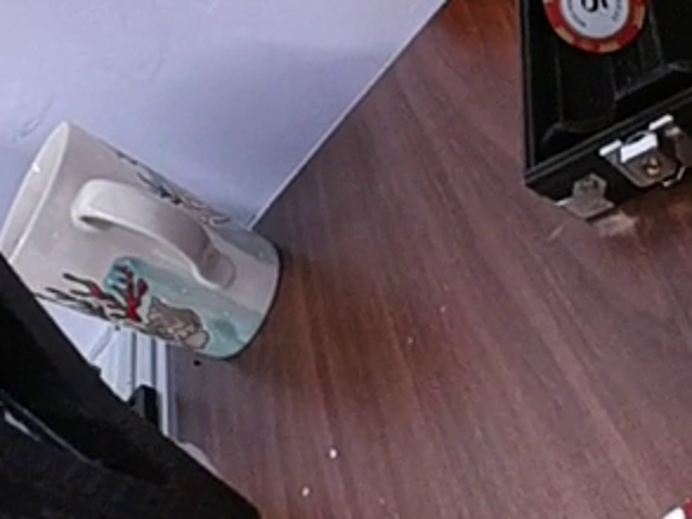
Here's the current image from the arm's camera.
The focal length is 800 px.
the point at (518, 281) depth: 11.5 in.
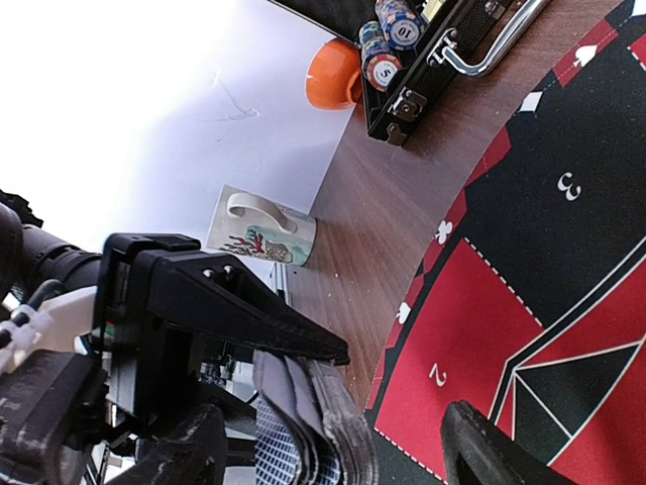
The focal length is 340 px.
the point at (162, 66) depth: 17.7 in.
